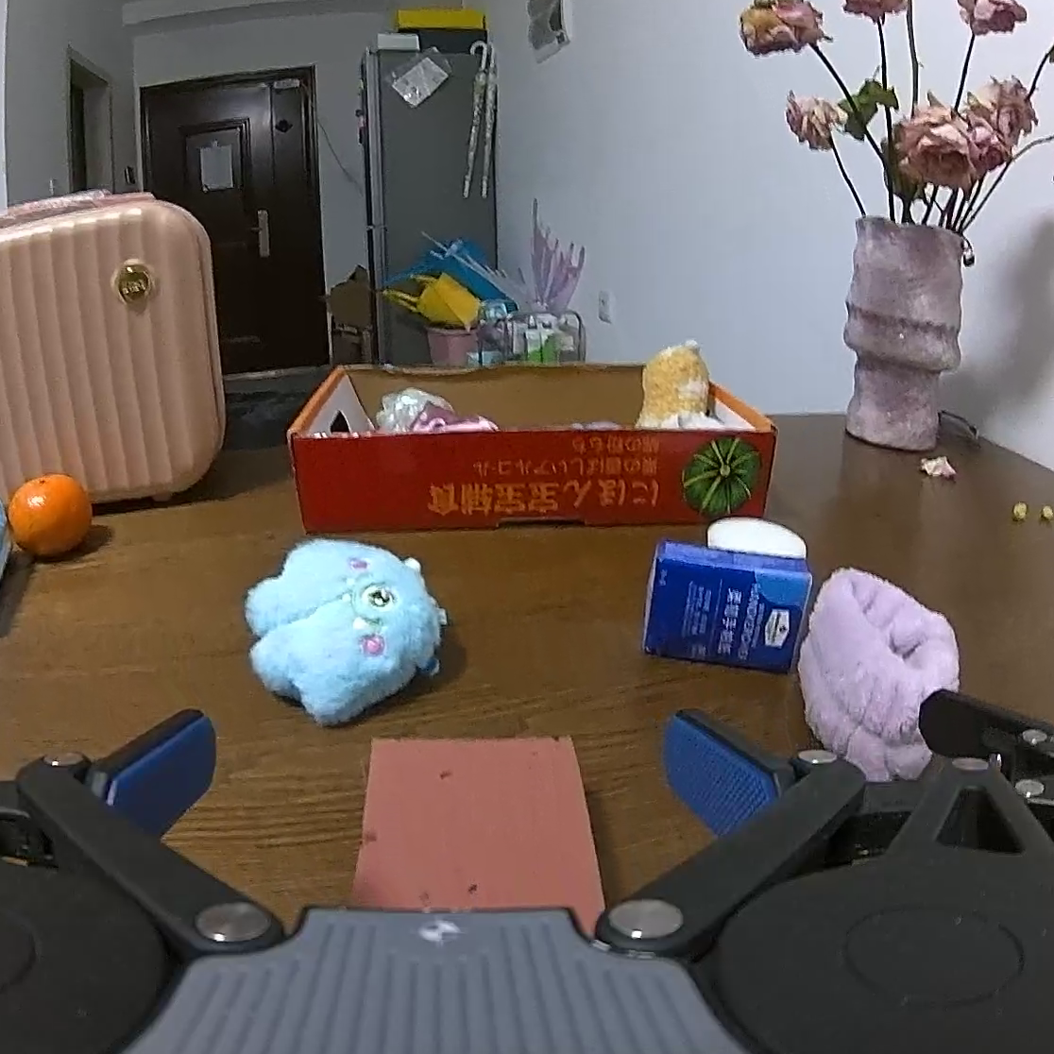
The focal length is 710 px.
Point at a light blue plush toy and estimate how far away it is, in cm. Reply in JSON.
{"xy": [346, 629], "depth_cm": 30.4}
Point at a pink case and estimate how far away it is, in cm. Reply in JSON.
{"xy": [39, 350], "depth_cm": 45.9}
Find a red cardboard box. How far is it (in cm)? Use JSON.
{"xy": [530, 484], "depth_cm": 46.2}
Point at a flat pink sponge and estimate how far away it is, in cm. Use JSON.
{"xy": [473, 819], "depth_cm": 20.8}
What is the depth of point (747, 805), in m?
0.101
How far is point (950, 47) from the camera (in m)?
0.570
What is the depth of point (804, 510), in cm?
49.8
